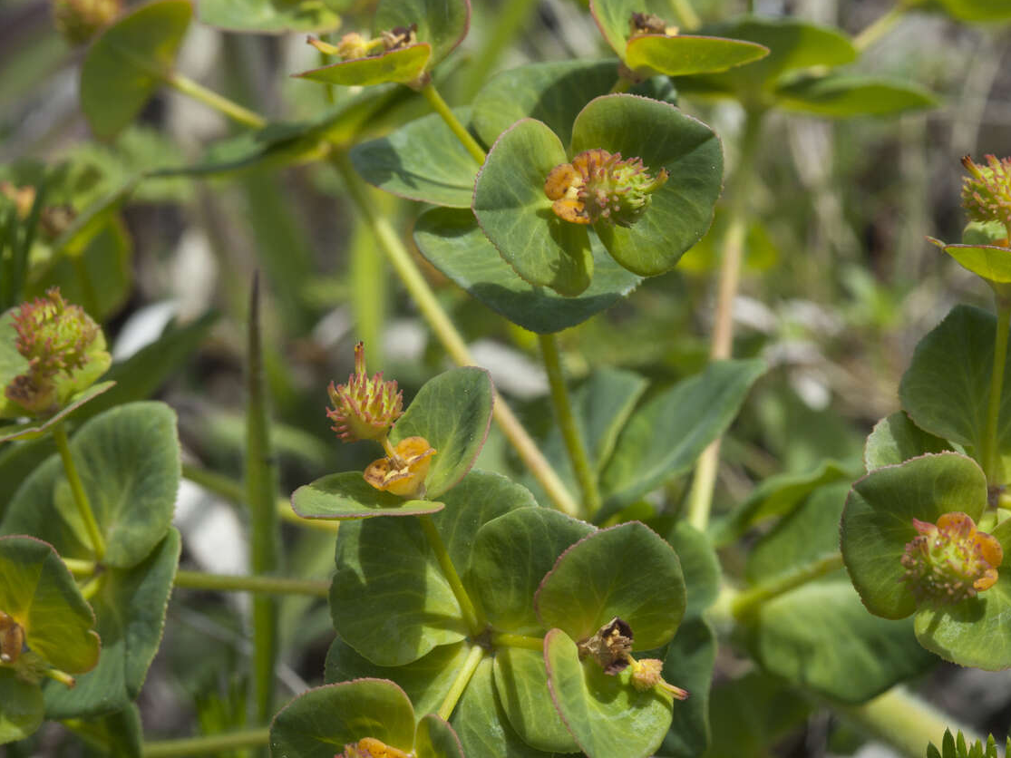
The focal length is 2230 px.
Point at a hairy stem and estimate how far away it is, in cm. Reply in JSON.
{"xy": [451, 335], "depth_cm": 13.7}
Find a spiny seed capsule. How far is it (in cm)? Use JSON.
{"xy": [601, 188], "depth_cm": 11.8}
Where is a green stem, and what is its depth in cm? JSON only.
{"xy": [725, 296], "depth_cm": 14.7}
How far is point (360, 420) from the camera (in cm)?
11.1
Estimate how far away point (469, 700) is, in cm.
11.8
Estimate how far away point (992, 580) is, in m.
0.116
